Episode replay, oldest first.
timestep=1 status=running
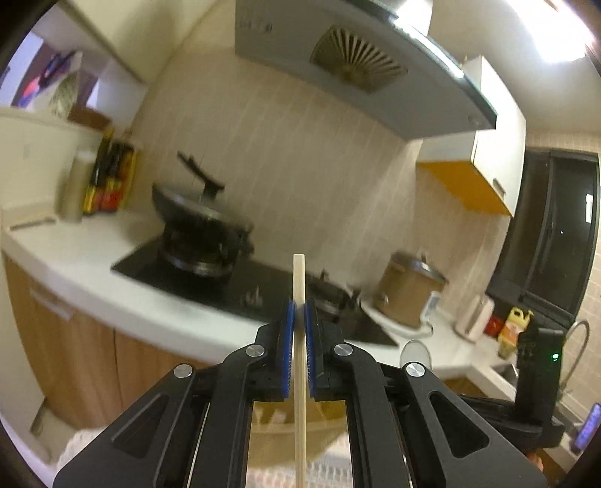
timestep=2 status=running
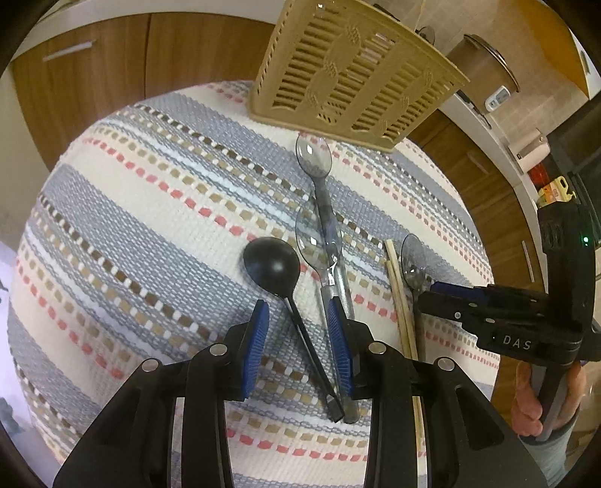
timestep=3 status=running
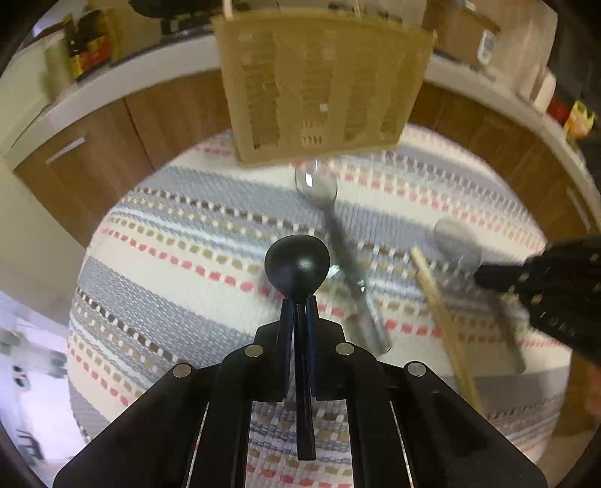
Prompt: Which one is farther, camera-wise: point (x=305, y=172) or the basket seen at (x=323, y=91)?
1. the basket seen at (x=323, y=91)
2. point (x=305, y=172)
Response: 2.

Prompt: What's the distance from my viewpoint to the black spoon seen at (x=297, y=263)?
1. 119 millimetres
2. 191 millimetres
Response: 1.

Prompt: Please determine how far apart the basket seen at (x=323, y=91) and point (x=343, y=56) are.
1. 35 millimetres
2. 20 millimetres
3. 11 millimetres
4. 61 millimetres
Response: 1.

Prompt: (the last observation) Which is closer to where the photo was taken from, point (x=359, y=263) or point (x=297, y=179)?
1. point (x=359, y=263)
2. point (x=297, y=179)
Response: 1.

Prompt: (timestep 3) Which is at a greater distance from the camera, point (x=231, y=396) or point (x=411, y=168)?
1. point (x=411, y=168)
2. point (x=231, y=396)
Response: 1.

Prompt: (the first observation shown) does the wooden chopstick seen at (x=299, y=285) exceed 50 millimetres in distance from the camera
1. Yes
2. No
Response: 1.

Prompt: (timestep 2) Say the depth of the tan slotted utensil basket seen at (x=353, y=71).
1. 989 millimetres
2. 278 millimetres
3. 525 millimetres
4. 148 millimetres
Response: 4.

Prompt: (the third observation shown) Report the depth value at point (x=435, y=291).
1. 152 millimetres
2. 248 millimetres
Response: 1.

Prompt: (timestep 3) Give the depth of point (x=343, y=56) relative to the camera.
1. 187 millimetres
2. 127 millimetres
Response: 2.

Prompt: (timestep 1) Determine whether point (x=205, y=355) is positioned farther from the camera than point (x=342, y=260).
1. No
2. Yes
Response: 1.

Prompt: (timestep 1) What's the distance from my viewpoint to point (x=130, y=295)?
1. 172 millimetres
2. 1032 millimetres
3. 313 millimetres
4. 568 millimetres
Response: 3.

